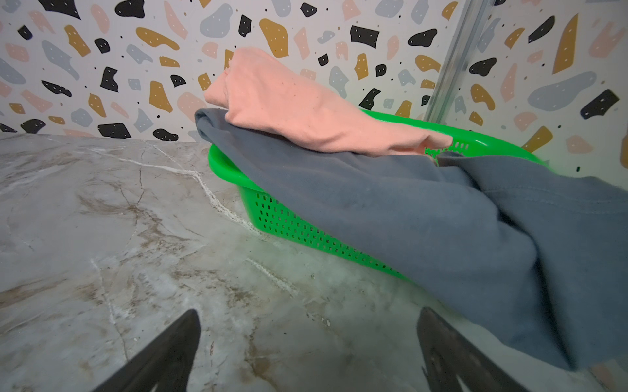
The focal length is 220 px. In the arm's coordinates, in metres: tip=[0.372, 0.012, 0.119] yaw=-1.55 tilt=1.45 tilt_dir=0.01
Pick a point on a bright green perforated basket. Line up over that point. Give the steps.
Bright green perforated basket: pixel (288, 220)
Spot straight below the gripper: below the image
Offset right in the image: about -0.014 m
Offset up in the image: about 0.131 m
Image right, in the arm's axes = (cos(yaw), sin(yaw)) = (cos(-1.55), sin(-1.55)) = (0.021, -1.000)
Image up, in the arm's axes = (-sin(yaw), cos(yaw)) = (1.000, 0.021)
Move = offset right * image right + offset up * image up = -0.014 * (0.021, -1.000) + 0.131 * (1.000, 0.021) = (0.131, 0.017) m
Goal = tip + move = (0.372, 0.012) + (0.131, 0.017) = (0.503, 0.029) m
Length of the move = sqrt(0.131^2 + 0.017^2) = 0.132 m
Lined up already (within 0.02 m)? 0.132 >= 0.02, so no
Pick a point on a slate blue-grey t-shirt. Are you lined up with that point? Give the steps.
Slate blue-grey t-shirt: pixel (442, 220)
Spot straight below the gripper: below the image
Offset right in the image: about 0.082 m
Offset up in the image: about 0.051 m
Image right, in the arm's axes = (cos(yaw), sin(yaw)) = (cos(-1.55), sin(-1.55)) = (0.021, -1.000)
Image up, in the arm's axes = (-sin(yaw), cos(yaw)) = (1.000, 0.021)
Move = offset right * image right + offset up * image up = 0.082 * (0.021, -1.000) + 0.051 * (1.000, 0.021) = (0.053, -0.081) m
Goal = tip + move = (0.372, 0.012) + (0.053, -0.081) = (0.425, -0.069) m
Length of the move = sqrt(0.053^2 + (-0.081)^2) = 0.097 m
Lined up (within 0.02 m)? 0.097 >= 0.02, so no
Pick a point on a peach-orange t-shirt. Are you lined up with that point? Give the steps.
Peach-orange t-shirt: pixel (306, 108)
Spot straight below the gripper: below the image
Offset right in the image: about -0.002 m
Offset up in the image: about 0.180 m
Image right, in the arm's axes = (cos(yaw), sin(yaw)) = (cos(-1.55), sin(-1.55)) = (0.021, -1.000)
Image up, in the arm's axes = (-sin(yaw), cos(yaw)) = (1.000, 0.021)
Move = offset right * image right + offset up * image up = -0.002 * (0.021, -1.000) + 0.180 * (1.000, 0.021) = (0.180, 0.006) m
Goal = tip + move = (0.372, 0.012) + (0.180, 0.006) = (0.552, 0.018) m
Length of the move = sqrt(0.180^2 + 0.006^2) = 0.180 m
Lined up (within 0.02 m)? 0.180 >= 0.02, so no
